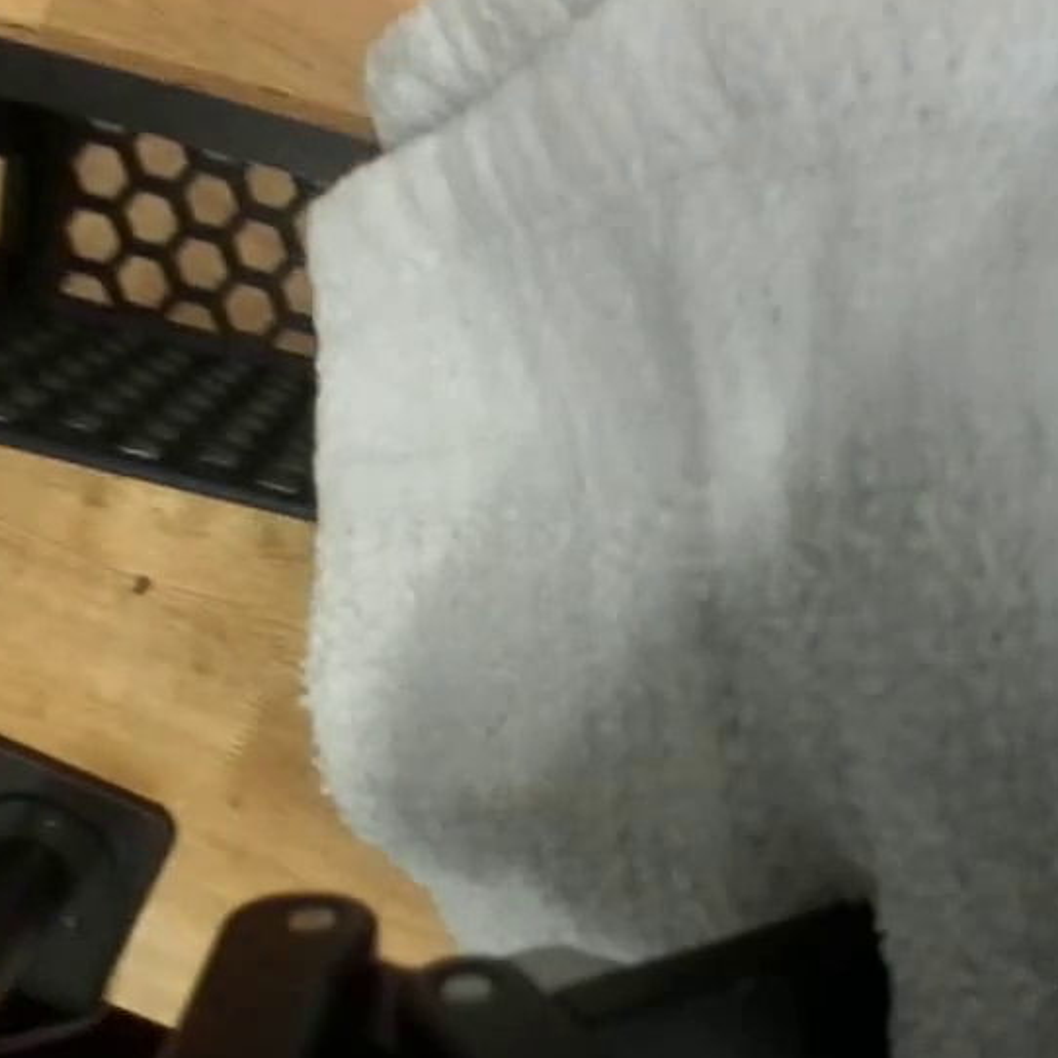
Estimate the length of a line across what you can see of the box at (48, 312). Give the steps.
Real size ≈ 8.2 cm
Edge pixels: (15, 448), (110, 67)
Size in pixels = √((110 − 15)² + (448 − 67)²) = 393 px
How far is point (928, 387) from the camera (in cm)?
15.0
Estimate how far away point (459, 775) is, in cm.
16.9
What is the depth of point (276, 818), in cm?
48.1
